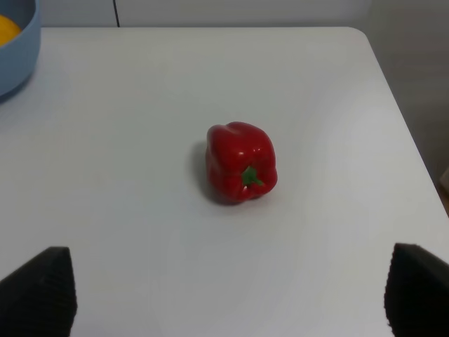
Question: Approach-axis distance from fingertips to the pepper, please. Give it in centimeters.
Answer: 29.7 cm.

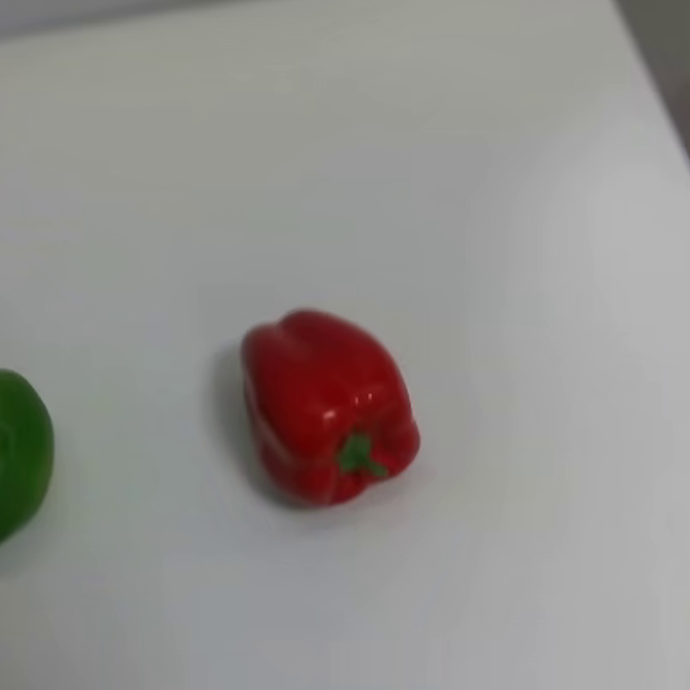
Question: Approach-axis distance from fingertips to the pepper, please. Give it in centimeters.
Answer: 30.0 cm.

